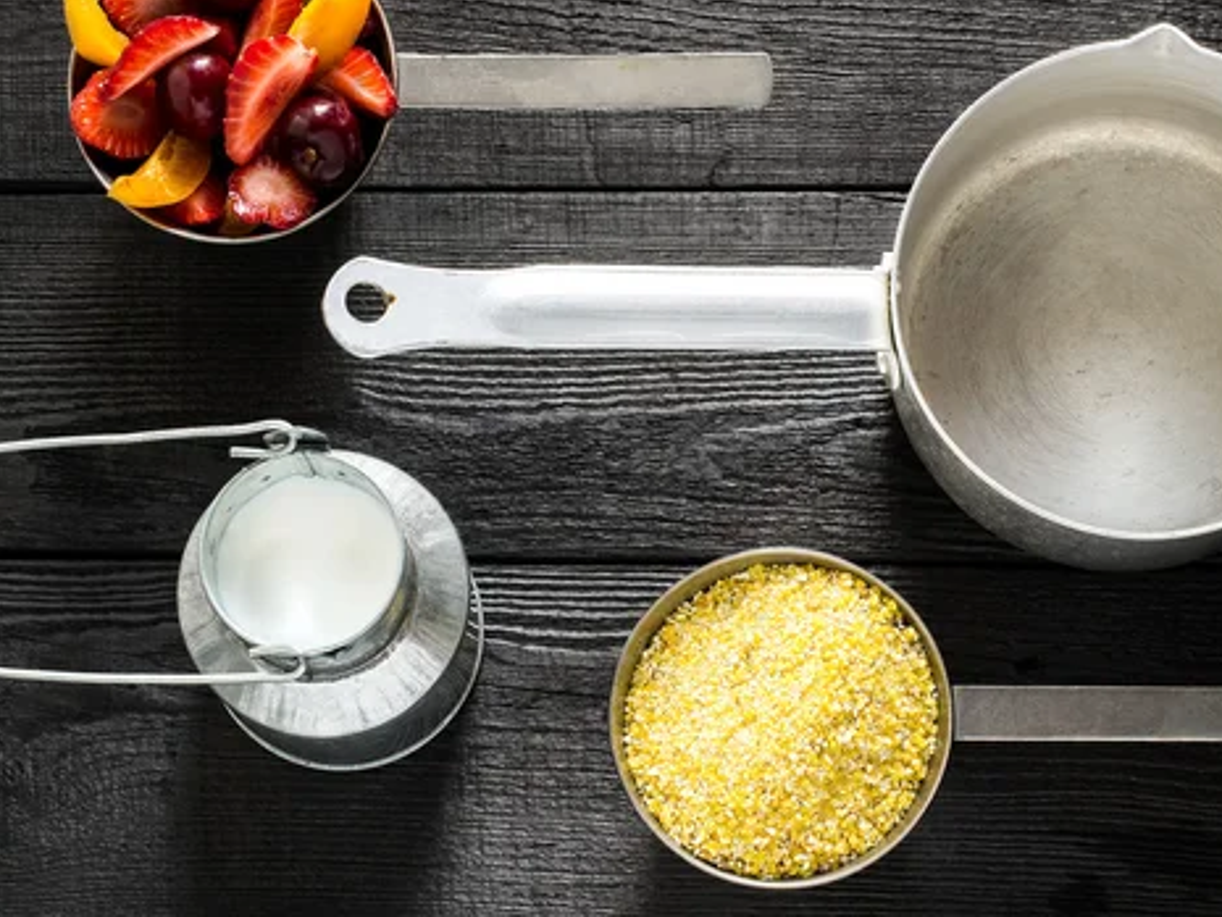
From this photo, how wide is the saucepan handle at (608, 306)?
2.2 cm
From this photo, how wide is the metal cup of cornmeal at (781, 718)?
10.0 cm
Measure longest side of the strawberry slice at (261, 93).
3.9 cm
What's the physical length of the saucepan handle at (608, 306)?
15.7 cm
